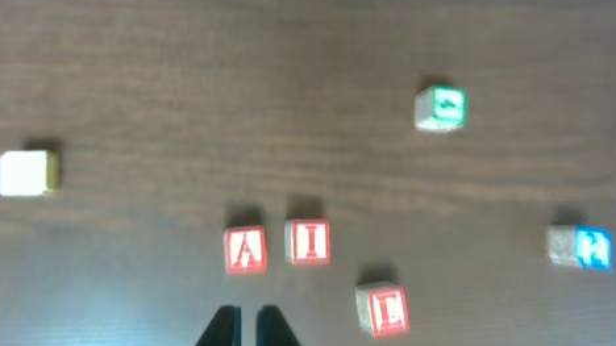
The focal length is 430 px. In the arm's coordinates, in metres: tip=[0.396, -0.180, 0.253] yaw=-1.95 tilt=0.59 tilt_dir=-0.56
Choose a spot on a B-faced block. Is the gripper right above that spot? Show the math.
B-faced block: pixel (26, 176)
Going straight down, the gripper lands at: (205, 255)
Offset right in the image ≈ -0.135 m
Offset up in the image ≈ 0.059 m
Image right, in the arm's axes = (cos(yaw), sin(yaw)) = (cos(-1.95), sin(-1.95)) = (-0.370, -0.929)
Image up, in the arm's axes = (-sin(yaw), cos(yaw)) = (0.929, -0.370)
Move = offset right × image right + offset up × image up = -0.135 × (-0.370, -0.929) + 0.059 × (0.929, -0.370) = (0.105, 0.104) m
Goal = tip + move = (0.396, -0.180) + (0.105, 0.104) = (0.501, -0.076) m
Distance to move = √(0.105² + 0.104²) = 0.148 m
Lined up (within 0.02 m)? 0.148 ≥ 0.02, so no
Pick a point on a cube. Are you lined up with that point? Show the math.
Cube: pixel (442, 101)
Going straight down, the gripper lands at: (205, 255)
Offset right in the image ≈ 0.195 m
Offset up in the image ≈ 0.129 m
Image right, in the arm's axes = (cos(yaw), sin(yaw)) = (cos(-1.95), sin(-1.95)) = (-0.370, -0.929)
Image up, in the arm's axes = (-sin(yaw), cos(yaw)) = (0.929, -0.370)
Move = offset right × image right + offset up × image up = 0.195 × (-0.370, -0.929) + 0.129 × (0.929, -0.370) = (0.048, -0.229) m
Goal = tip + move = (0.396, -0.180) + (0.048, -0.229) = (0.444, -0.409) m
Distance to move = √(0.048² + (-0.229)²) = 0.234 m
Lined up (within 0.02 m)? 0.234 ≥ 0.02, so no
